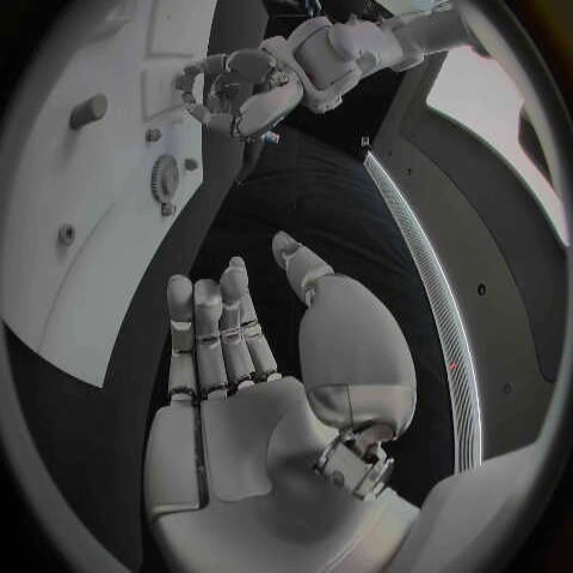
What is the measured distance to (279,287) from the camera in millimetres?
819

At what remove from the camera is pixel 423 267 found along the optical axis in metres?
1.16

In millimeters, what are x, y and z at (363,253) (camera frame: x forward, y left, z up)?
(1121, -620, 196)

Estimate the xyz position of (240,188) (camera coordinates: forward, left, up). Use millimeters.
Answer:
(1120, 320, 602)

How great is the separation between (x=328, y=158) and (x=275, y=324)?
2122 mm

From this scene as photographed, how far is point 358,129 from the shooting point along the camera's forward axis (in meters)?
2.10

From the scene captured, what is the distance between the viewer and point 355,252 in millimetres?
1095

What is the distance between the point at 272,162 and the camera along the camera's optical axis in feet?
4.71

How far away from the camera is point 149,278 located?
0.729 ft

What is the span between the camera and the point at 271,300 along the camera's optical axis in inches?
30.52

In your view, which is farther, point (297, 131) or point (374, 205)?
point (297, 131)

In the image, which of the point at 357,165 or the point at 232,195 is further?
the point at 357,165

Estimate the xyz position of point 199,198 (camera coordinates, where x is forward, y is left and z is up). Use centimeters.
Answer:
(36.1, 21.4, 18.1)

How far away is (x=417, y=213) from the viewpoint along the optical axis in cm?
129.5

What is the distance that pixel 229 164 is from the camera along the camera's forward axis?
1.705 ft

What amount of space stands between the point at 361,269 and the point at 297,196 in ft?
2.23

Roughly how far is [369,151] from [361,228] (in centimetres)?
206.0

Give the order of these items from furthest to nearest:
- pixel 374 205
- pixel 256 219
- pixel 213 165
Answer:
pixel 374 205, pixel 256 219, pixel 213 165

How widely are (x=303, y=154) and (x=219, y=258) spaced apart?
5.423 ft

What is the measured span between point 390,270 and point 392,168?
152.5cm

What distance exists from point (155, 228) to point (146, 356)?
189 mm

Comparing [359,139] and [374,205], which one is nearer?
[374,205]

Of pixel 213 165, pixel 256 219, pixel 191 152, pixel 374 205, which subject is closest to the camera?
pixel 191 152
